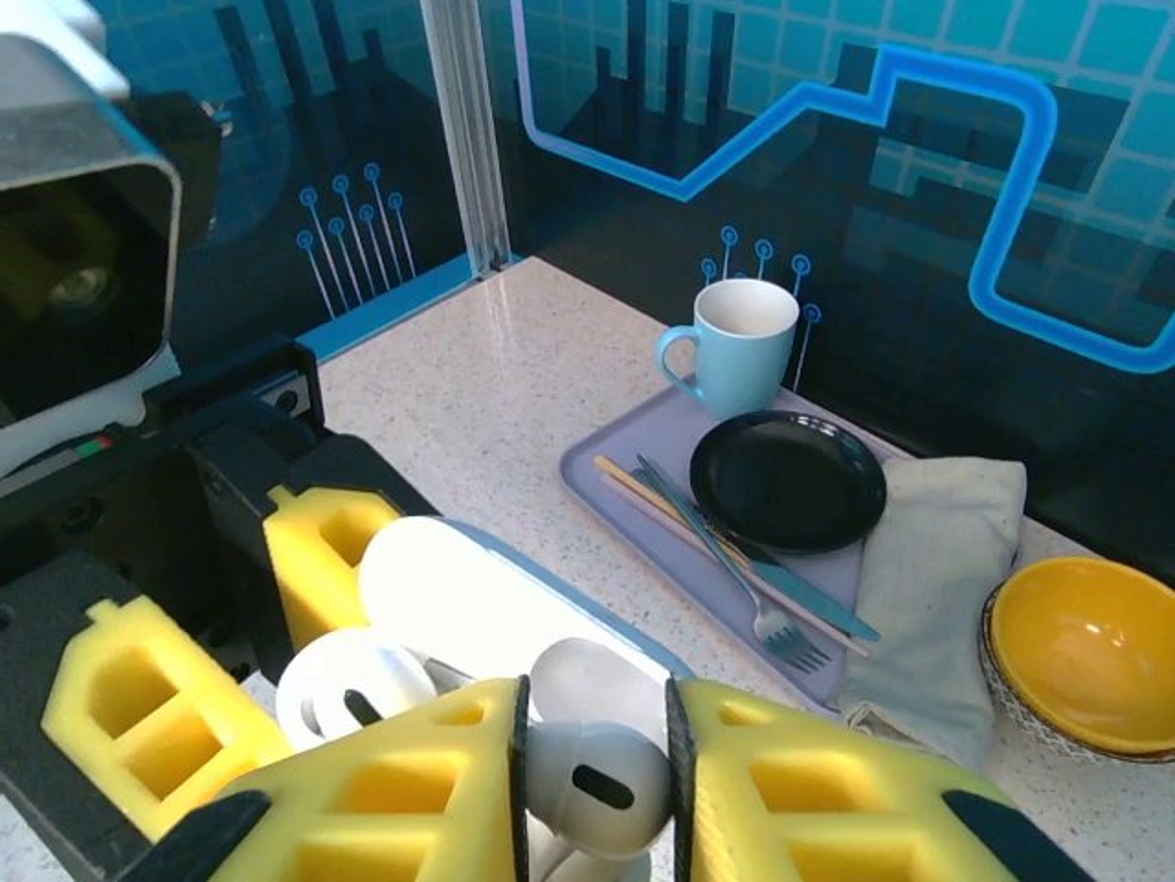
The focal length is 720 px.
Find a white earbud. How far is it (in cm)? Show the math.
Location: (349, 680)
Edges: (276, 709), (408, 654)
Size in the image = √((408 − 276)² + (709 − 654)²) = 143 px
Physical size ≈ 2.1 cm
Distance = focal length × physical size / size in the image = 720 × 2.1 / 143 = 10.6 cm
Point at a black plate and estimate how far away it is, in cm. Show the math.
Location: (790, 482)
Edges: (696, 450), (880, 512)
Size in the image = √((880 − 696)² + (512 − 450)²) = 194 px
Physical size ≈ 14.7 cm
Distance = focal length × physical size / size in the image = 720 × 14.7 / 194 = 54.6 cm
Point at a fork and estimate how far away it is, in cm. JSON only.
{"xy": [773, 625], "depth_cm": 48.2}
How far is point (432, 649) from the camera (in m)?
0.109
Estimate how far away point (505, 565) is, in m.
0.104
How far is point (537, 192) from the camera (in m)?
0.795
